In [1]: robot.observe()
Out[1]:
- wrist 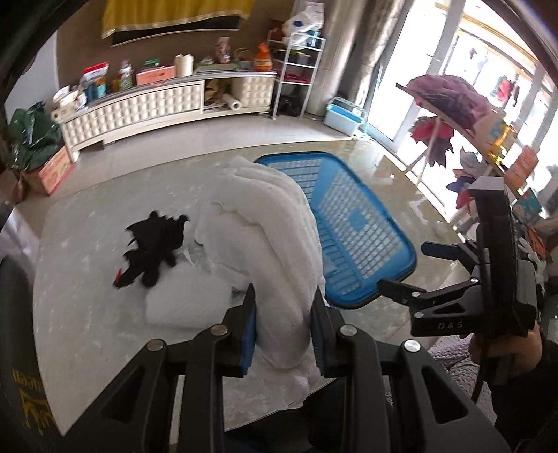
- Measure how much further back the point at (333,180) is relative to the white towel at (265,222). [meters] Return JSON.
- {"value_m": 0.303}
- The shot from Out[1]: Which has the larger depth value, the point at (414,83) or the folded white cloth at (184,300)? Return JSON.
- {"value": "point at (414,83)"}
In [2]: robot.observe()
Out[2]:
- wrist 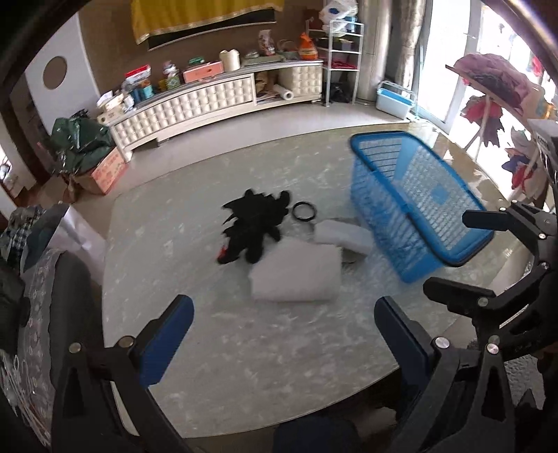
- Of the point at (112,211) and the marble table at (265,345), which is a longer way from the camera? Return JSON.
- {"value": "point at (112,211)"}
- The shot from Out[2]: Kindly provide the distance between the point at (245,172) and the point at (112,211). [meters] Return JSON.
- {"value_m": 0.379}
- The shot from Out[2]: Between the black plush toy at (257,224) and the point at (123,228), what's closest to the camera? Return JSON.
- {"value": "black plush toy at (257,224)"}
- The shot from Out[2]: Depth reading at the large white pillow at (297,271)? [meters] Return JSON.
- {"value_m": 0.306}
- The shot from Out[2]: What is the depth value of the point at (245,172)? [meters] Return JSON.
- {"value_m": 0.478}
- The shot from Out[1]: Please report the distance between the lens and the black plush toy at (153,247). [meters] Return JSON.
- {"value_m": 0.282}
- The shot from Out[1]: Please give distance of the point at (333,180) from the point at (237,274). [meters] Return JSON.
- {"value_m": 0.345}
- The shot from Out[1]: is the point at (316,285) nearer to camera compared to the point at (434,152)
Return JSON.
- {"value": true}
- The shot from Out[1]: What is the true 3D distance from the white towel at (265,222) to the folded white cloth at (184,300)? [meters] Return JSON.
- {"value_m": 0.238}
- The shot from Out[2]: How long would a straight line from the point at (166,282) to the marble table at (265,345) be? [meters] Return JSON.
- {"value_m": 0.203}
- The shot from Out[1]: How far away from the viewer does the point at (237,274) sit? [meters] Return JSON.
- {"value_m": 0.109}
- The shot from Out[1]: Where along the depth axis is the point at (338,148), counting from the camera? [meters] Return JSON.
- {"value_m": 0.679}
